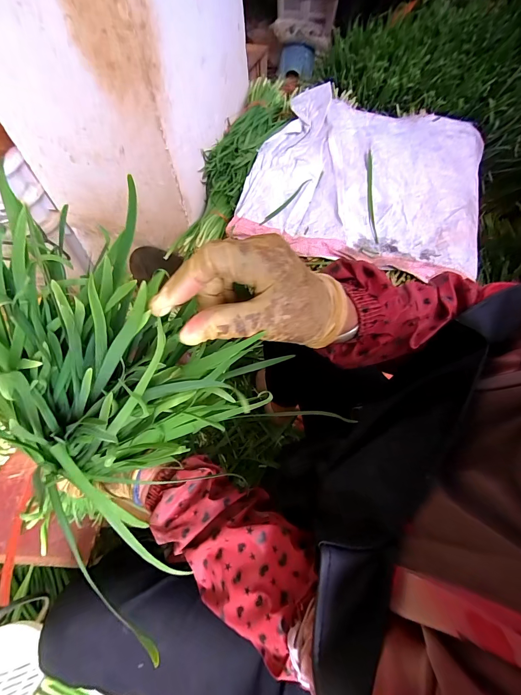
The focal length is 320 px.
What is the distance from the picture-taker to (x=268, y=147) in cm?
77.3

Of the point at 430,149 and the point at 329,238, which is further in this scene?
the point at 430,149

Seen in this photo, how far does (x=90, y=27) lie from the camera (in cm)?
49.5

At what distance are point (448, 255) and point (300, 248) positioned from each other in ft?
1.038

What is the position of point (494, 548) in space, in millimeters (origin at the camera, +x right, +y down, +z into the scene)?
(117, 101, 160)

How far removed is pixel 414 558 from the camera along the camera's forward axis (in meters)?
0.191

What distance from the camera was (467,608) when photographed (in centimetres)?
14.6

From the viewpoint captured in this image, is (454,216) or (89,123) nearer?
(89,123)

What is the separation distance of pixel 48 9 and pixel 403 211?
717mm

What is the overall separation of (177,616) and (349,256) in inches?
26.05

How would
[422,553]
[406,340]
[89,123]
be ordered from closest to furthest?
[422,553] → [406,340] → [89,123]

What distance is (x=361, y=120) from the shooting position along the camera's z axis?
0.872 m

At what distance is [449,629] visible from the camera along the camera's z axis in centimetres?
14.9

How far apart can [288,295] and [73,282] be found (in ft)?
0.536

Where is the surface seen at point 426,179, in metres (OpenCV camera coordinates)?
(0.380, -0.385, 0.730)

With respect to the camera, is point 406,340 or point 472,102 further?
point 472,102

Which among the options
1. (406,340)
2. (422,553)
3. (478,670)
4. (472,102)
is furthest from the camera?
(472,102)

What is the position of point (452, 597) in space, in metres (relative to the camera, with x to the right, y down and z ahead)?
(0.093, 0.121, 0.155)

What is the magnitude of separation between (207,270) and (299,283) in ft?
0.201

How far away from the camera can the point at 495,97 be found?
877 millimetres

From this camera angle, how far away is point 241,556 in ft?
0.963

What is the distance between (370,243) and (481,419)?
0.566 metres

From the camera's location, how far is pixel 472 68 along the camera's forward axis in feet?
3.086
